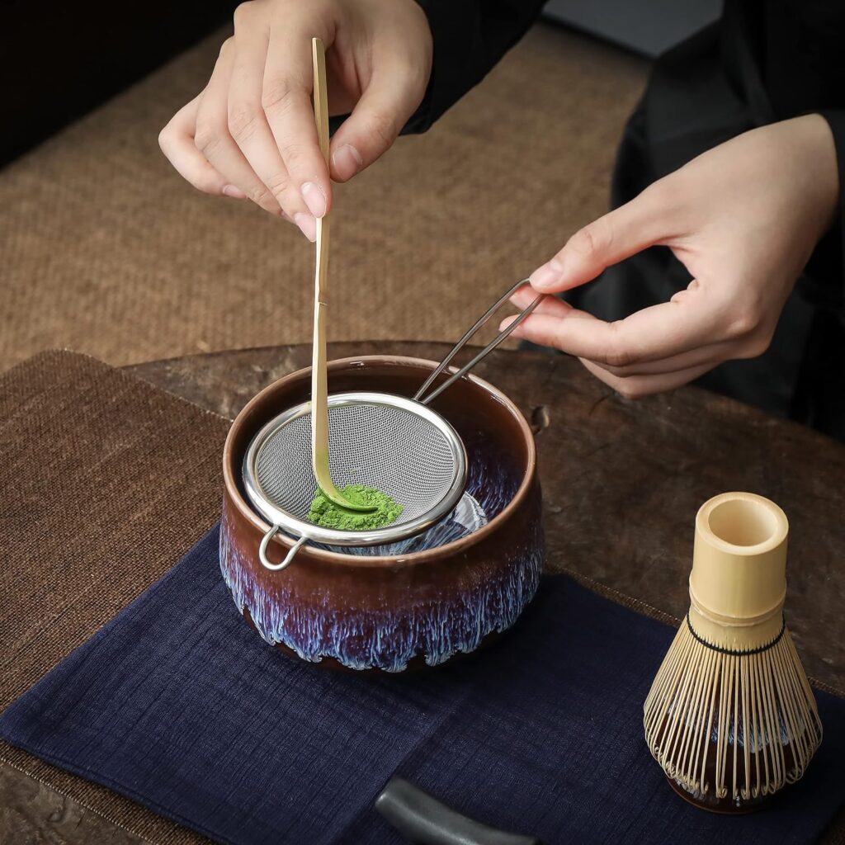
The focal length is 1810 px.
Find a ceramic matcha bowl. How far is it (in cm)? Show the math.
Location: (394, 578)
Opposite edges: (240, 609), (536, 475)
Size in the image = √((536 − 240)² + (609 − 475)²) = 325 px
True size ≈ 11.4 cm
Distance = focal length × true size ÷ size in the image = 1810 × 11.4 ÷ 325 = 63.5 cm
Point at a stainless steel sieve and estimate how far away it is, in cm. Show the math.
Location: (366, 456)
Opposite edges: (262, 515), (541, 299)
Size in the image = √((541 − 262)² + (515 − 299)²) = 353 px
True size ≈ 13.2 cm
Distance = focal length × true size ÷ size in the image = 1810 × 13.2 ÷ 353 = 67.7 cm
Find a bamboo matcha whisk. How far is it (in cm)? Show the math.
Location: (733, 667)
Opposite edges: (728, 809), (743, 493)
Size in the image = √((743 − 728)² + (809 − 493)²) = 316 px
True size ≈ 10.4 cm
Distance = focal length × true size ÷ size in the image = 1810 × 10.4 ÷ 316 = 59.6 cm
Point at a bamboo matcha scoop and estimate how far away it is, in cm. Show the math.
Location: (321, 305)
Opposite edges: (318, 38), (331, 501)
Size in the image = √((331 − 318)² + (501 − 38)²) = 463 px
True size ≈ 16.9 cm
Distance = focal length × true size ÷ size in the image = 1810 × 16.9 ÷ 463 = 66.1 cm
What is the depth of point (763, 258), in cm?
72.8
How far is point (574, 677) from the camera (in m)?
0.660
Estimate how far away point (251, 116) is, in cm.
72.9
